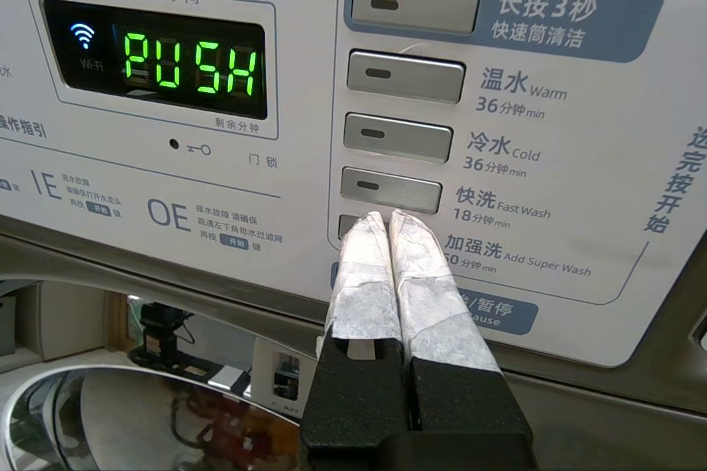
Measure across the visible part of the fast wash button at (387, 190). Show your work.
True size ≈ 2.9 cm
Edges: (340, 182), (440, 199)
Size in the image = √((440 - 340)² + (199 - 182)²) = 101 px
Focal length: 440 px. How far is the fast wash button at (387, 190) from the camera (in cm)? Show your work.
Distance = focal length × true size / size in the image = 440 × 2.9 / 101 = 12.6 cm
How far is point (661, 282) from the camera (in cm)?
11.9
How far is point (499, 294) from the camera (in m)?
0.135
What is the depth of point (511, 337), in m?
0.143
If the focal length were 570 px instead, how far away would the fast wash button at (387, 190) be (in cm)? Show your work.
Distance = focal length × true size / size in the image = 570 × 2.9 / 101 = 16.4 cm
